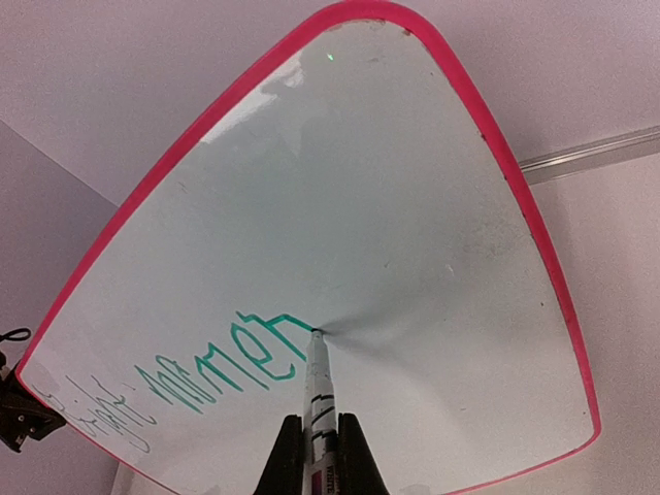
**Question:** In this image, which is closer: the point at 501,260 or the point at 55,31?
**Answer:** The point at 501,260.

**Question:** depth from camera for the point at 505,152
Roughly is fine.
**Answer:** 10 cm.

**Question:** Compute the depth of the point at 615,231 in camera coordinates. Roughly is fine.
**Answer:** 26 cm.

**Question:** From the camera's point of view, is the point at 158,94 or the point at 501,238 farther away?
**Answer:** The point at 158,94.

